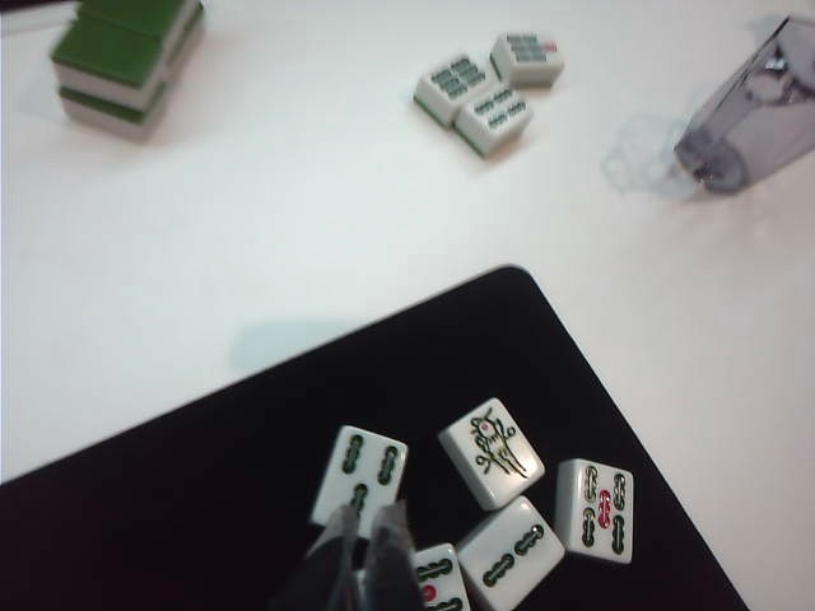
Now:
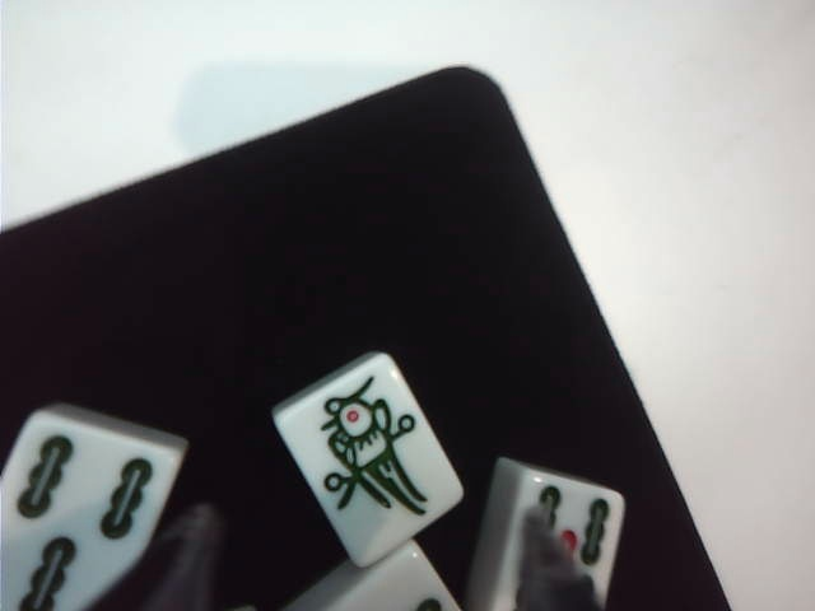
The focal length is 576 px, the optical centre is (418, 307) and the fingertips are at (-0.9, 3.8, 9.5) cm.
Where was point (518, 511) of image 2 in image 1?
[576, 479]
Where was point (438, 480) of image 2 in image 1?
[531, 460]
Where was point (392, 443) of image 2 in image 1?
[506, 441]
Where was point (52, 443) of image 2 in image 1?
[354, 438]
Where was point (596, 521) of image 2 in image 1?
[619, 485]
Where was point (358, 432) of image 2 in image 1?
[488, 435]
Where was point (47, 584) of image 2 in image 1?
[357, 507]
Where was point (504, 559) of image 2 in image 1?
[572, 507]
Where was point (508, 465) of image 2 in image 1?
[566, 463]
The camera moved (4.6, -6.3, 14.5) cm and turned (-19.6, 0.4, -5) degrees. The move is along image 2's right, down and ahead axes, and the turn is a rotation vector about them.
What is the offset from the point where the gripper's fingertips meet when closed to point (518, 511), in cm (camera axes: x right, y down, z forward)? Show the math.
In image 1: (576, 479)
Lens distortion: small
Corrected for the turn = (576, 479) rotated by (19.6, -0.4, 5) degrees = (558, 289)
Disparity in y = 289 - 511 = -222 px
Pixels from centre = 289 - 307 = -18 px
Depth = (focal length · move down - pixels from centre · move ahead) / disparity = (576 · (-6.3) - (-18) · 14.5) / (-222) = (-3628.8 - (-261)) / (-222) = -3367.8 / (-222) = 15.2 cm
Right of the camera = (x - centre x) · depth / focal length = (518 - 418) · 15.2 / 576 = 2.6 cm
Down from the camera = (y - centre y) · depth / focal length = (511 - 307) · 15.2 / 576 = 5.4 cm
Offset = (right, down, depth) - fingertips = (2.6, 5.4, 15.2) - (-0.9, 3.8, 9.5) = (3.5, 1.6, 5.7) cm
Between the fingers? no
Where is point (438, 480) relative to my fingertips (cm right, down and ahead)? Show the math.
In image 1: (531, 460)
Lens distortion: small
Corrected for the turn = (531, 460) rotated by (19.6, -0.4, 5) degrees = (518, 268)
Disparity in y = 268 - 480 = -212 px
Pixels from centre = 268 - 307 = -39 px
Depth = (focal length · move down - pixels from centre · move ahead) / disparity = (576 · (-6.3) - (-39) · 14.5) / (-212) = (-3628.8 - (-565.5)) / (-212) = -3063.3 / (-212) = 14.4 cm
Right of the camera = (x - centre x) · depth / focal length = (438 - 418) · 14.4 / 576 = 0.5 cm
Down from the camera = (y - centre y) · depth / focal length = (480 - 307) · 14.4 / 576 = 4.3 cm
Offset = (right, down, depth) - fingertips = (0.5, 4.3, 14.4) - (-0.9, 3.8, 9.5) = (1.4, 0.5, 4.9) cm
Between the fingers? no
